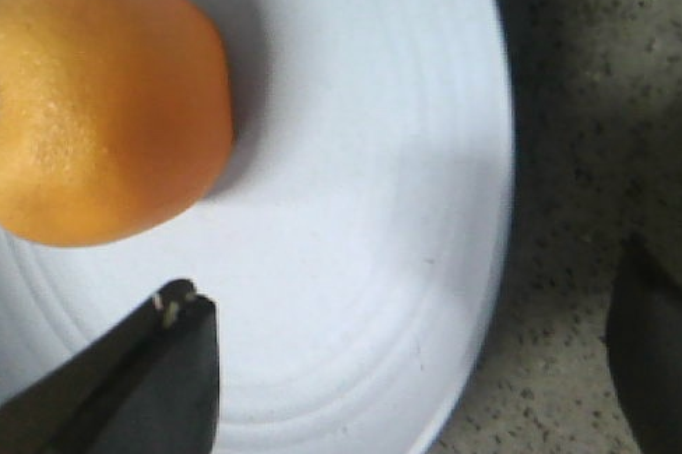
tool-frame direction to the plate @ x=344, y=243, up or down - down
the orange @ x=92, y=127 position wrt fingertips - left by 2.8 inches, up by 0.7 inches and forward by 1.8 inches
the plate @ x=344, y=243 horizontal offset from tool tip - left by 0.7 inches
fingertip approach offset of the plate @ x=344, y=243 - 2.7 inches
